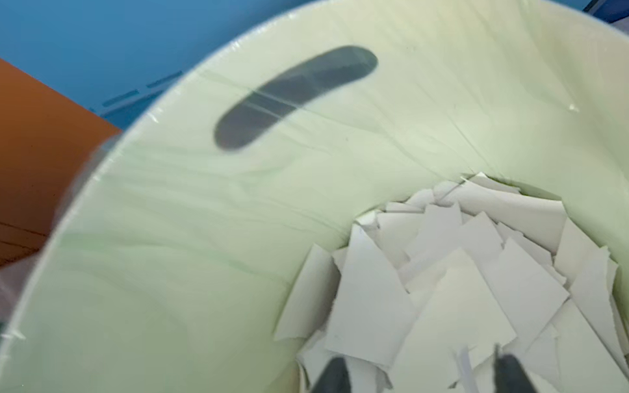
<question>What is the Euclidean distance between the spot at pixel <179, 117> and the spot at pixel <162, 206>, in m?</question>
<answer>~0.041m</answer>
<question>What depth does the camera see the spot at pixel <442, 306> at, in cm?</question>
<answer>It's about 31.7cm away.</answer>
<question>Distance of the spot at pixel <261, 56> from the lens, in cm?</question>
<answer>20.6cm or so.</answer>
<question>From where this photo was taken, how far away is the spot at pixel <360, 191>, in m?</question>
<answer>Approximately 0.321m.</answer>
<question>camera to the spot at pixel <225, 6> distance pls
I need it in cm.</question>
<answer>About 36.8cm.</answer>
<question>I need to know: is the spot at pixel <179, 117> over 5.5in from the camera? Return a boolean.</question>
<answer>true</answer>
